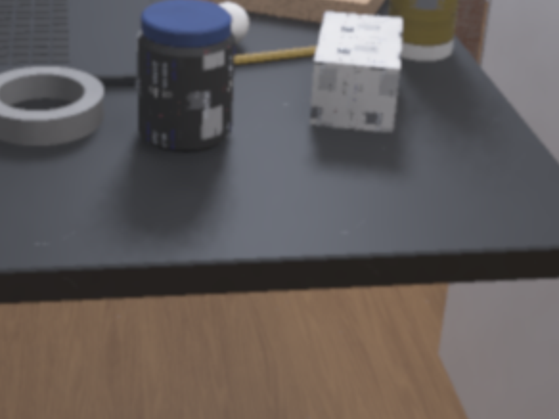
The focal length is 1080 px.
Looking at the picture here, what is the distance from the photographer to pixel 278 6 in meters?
1.163

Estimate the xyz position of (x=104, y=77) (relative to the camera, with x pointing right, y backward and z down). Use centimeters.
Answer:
(-16.1, -98.5, -12.1)

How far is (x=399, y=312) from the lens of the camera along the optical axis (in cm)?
217.5

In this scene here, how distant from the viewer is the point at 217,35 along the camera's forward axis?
0.846m

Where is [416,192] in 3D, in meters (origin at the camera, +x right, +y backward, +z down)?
(0.107, -0.857, -0.014)

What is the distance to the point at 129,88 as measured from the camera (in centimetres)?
99.0

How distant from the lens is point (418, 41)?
1073 mm

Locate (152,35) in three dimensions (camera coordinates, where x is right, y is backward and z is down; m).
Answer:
(-0.100, -0.844, -0.137)

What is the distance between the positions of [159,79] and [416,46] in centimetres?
32.6

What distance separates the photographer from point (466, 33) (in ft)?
7.444

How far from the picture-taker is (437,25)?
106.6 cm

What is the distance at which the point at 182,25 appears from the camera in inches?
33.14

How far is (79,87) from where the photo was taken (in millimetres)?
944
